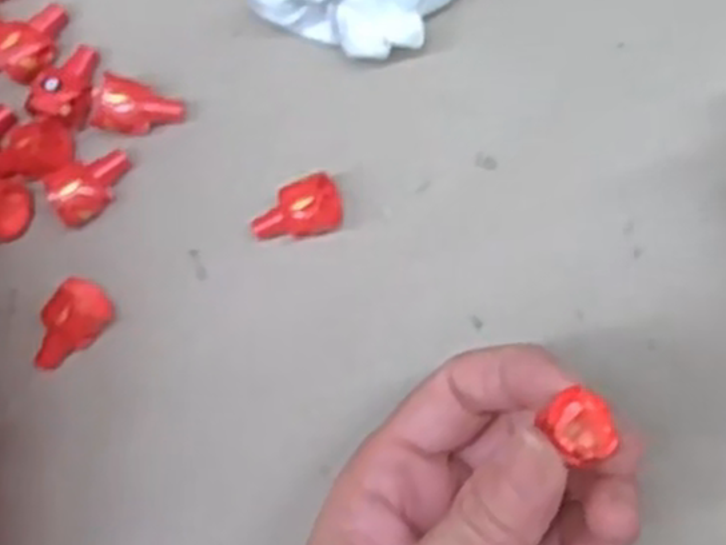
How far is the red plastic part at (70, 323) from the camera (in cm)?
30.1
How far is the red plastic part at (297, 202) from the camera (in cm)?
30.3
